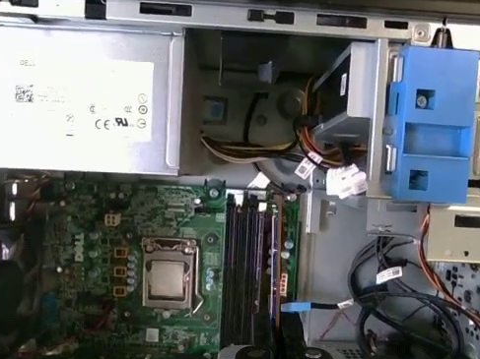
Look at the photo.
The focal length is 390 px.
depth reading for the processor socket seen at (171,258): 36.1 cm
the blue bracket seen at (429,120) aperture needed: 4.6 cm
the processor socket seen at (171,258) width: 4.9 cm
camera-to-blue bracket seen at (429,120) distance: 20.7 cm
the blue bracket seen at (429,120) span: 8.1 cm
